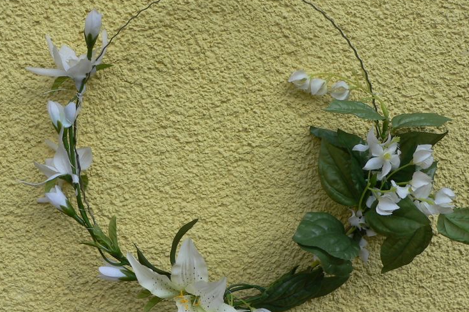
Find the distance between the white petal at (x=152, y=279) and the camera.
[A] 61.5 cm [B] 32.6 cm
[A] 61.5 cm
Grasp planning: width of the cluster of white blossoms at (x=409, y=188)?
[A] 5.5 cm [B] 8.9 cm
[B] 8.9 cm
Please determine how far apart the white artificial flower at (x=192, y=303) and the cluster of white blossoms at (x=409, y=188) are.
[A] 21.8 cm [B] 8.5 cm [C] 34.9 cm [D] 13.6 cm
[A] 21.8 cm
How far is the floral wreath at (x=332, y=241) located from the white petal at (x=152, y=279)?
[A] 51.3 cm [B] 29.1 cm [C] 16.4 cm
[C] 16.4 cm
